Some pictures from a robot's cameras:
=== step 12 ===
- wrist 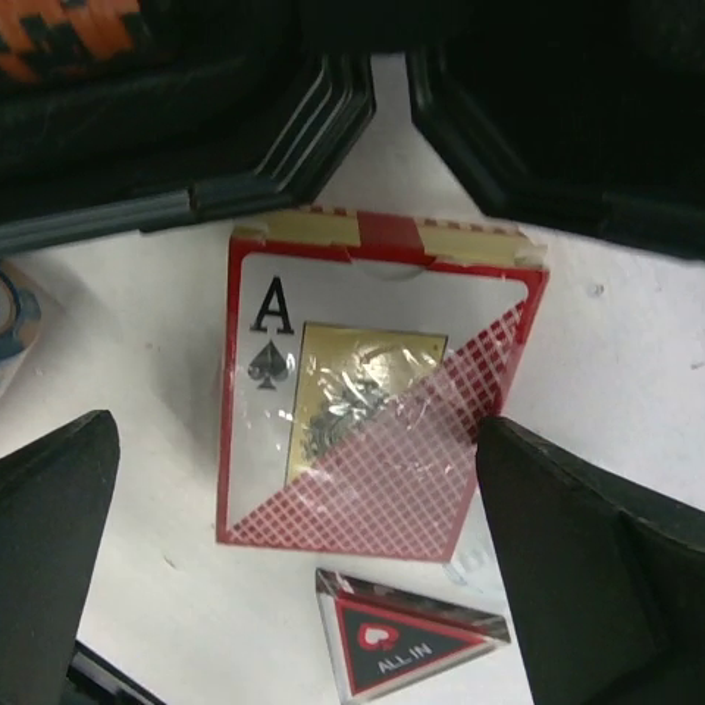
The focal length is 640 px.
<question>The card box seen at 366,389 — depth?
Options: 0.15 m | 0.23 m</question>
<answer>0.15 m</answer>
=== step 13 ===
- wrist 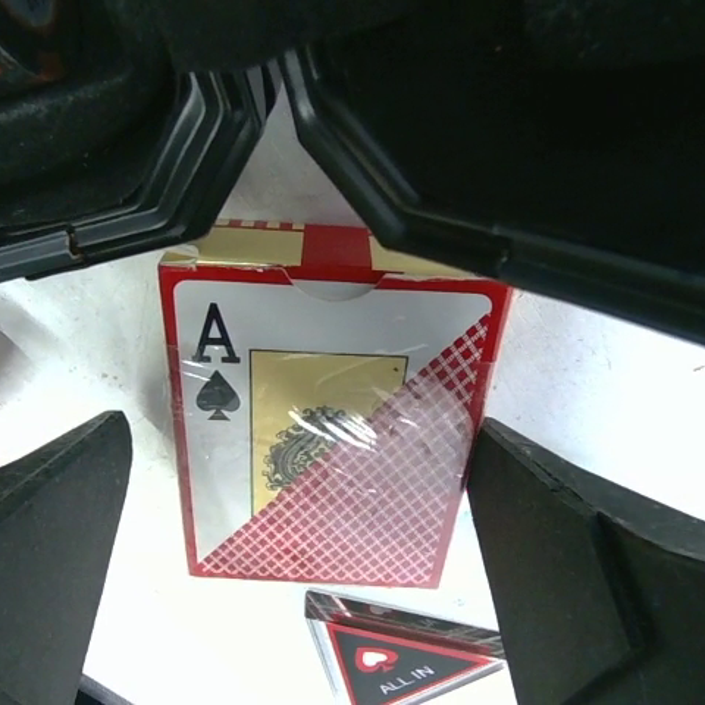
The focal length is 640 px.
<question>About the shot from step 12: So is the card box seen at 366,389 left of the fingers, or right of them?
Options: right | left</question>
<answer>right</answer>
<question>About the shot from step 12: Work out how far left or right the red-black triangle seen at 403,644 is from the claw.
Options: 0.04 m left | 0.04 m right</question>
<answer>0.04 m right</answer>
